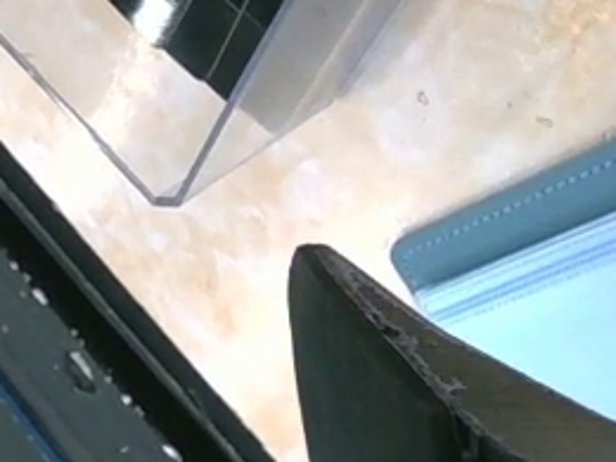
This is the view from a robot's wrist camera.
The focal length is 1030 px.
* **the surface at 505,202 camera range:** 242 millimeters
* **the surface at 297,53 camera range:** 233 millimeters
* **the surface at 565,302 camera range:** 234 millimeters
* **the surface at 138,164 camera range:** 312 millimeters
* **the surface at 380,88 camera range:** 250 millimeters
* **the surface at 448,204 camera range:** 254 millimeters
